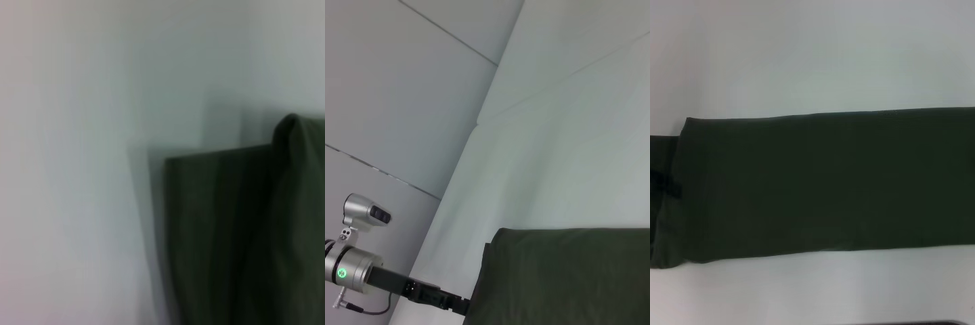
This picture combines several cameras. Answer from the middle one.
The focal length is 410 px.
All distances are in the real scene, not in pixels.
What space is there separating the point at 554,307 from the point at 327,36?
0.868m

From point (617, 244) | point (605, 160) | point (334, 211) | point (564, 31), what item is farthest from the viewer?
point (334, 211)

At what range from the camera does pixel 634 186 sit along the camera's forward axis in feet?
1.414

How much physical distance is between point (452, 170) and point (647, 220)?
0.766 metres

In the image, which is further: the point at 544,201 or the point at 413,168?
the point at 413,168

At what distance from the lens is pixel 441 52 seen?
112.2 centimetres

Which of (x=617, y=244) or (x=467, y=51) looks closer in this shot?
(x=617, y=244)

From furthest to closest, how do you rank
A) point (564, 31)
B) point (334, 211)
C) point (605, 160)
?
point (334, 211), point (564, 31), point (605, 160)

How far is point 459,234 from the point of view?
31.84 inches

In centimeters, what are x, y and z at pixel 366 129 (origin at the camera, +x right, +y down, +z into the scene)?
(-30.2, -8.3, 103.3)

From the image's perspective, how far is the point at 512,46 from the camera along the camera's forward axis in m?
1.119

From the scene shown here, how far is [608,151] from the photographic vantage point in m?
0.502

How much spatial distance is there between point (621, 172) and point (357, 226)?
0.394 meters

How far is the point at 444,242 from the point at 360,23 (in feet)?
1.922

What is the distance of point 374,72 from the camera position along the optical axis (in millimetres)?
1047

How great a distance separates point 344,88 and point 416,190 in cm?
30.7

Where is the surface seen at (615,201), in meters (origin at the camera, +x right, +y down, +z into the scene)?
(0.140, 0.043, 0.446)

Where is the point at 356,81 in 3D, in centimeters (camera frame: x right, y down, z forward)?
(-32.3, -20.0, 102.8)

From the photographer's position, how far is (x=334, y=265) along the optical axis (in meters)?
0.546

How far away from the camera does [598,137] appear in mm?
536

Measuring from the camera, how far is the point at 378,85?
3.445 feet

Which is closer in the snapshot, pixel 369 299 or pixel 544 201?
pixel 544 201

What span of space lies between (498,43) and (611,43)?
24.04 inches
